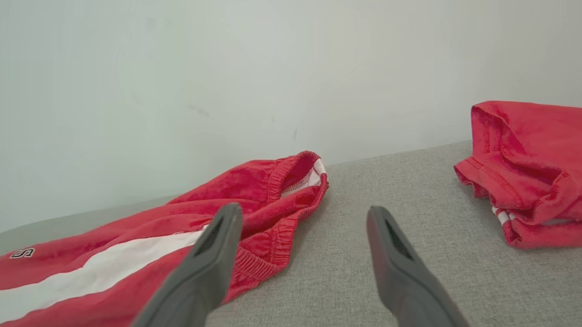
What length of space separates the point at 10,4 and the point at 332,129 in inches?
23.48

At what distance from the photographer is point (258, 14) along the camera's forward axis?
0.518 meters

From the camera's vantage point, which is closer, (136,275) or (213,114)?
(136,275)

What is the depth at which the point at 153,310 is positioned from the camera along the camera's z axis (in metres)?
0.070

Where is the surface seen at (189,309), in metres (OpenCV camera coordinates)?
(-0.023, 0.033, 0.073)

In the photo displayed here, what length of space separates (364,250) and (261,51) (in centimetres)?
39.7

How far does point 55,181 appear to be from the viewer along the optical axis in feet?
2.361

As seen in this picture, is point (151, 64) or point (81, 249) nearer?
point (81, 249)

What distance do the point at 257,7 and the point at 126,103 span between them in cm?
30.4

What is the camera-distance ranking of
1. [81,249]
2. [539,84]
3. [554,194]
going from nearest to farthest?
[554,194]
[81,249]
[539,84]

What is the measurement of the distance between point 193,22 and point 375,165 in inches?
15.01

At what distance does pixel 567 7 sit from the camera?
45.3 centimetres

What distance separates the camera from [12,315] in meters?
0.251

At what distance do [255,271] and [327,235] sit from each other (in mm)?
78

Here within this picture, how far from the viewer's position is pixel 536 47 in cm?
48.5

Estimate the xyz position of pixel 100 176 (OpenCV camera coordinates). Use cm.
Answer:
(-40.1, 2.7, 69.6)

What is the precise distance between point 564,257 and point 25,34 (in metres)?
0.811

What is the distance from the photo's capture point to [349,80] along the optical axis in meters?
0.548

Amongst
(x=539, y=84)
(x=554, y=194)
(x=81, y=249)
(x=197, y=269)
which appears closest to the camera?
(x=197, y=269)

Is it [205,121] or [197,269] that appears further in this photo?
[205,121]

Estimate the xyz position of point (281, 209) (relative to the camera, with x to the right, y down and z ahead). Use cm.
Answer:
(-0.9, 4.3, 29.9)

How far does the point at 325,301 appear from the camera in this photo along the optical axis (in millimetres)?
230

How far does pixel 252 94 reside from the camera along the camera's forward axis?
1.905 ft
